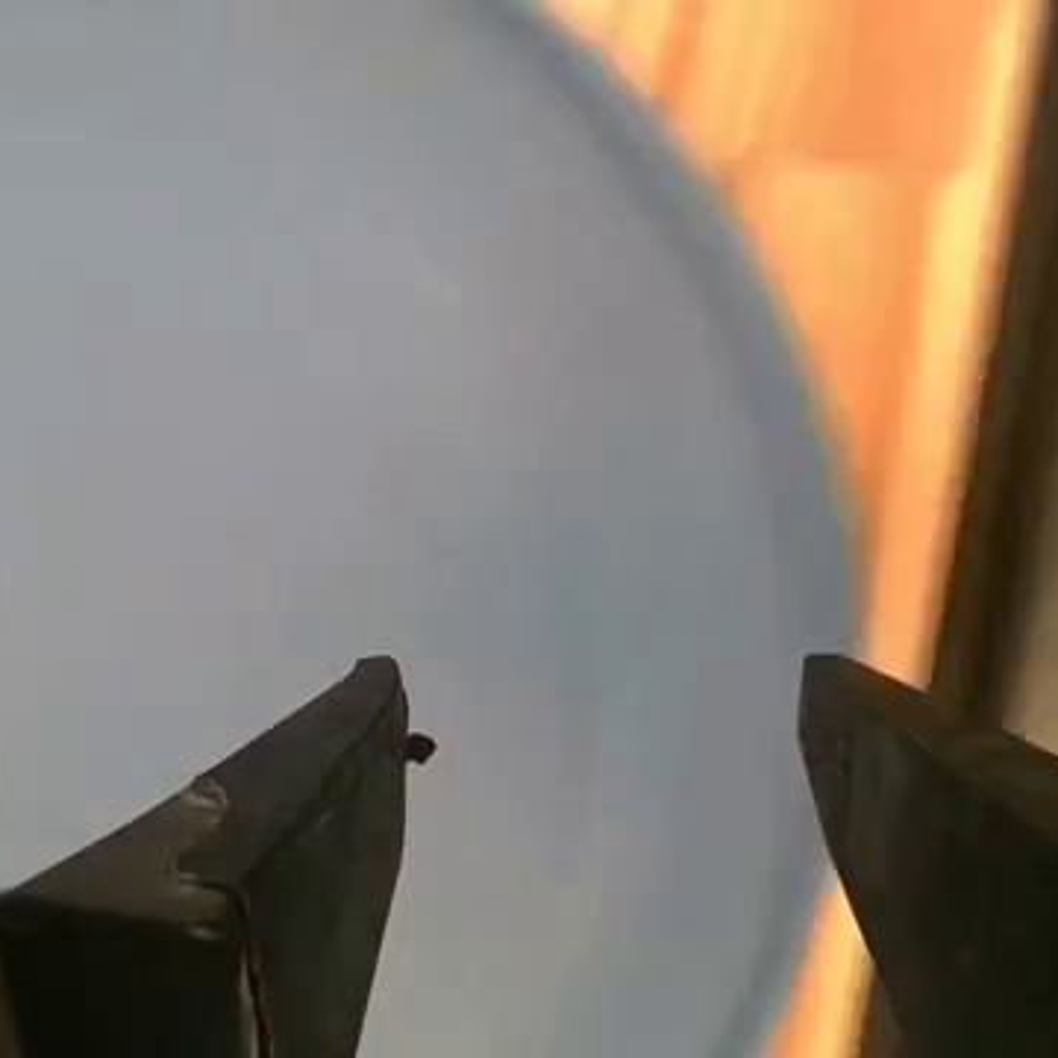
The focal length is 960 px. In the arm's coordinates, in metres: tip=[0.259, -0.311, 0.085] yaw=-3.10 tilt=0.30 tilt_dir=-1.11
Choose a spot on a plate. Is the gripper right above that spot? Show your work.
Plate: pixel (177, 357)
Spot straight below the gripper: (621, 596)
Gap right in the image ≈ -0.096 m
Gap up in the image ≈ 0.051 m
Image right, in the arm's axes = (cos(yaw), sin(yaw)) = (cos(-3.10), sin(-3.10)) = (-0.999, -0.042)
Image up, in the arm's axes = (-sin(yaw), cos(yaw)) = (0.042, -0.999)
Move = gap right × image right + gap up × image up = -0.096 × (-0.999, -0.042) + 0.051 × (0.042, -0.999) = (0.098, -0.047) m
New position = tip + move = (0.259, -0.311) + (0.098, -0.047) = (0.357, -0.358) m
Distance to move = √(0.098² + (-0.047)²) = 0.109 m
Lined up (within 0.02 m)? 0.109 ≥ 0.02, so no
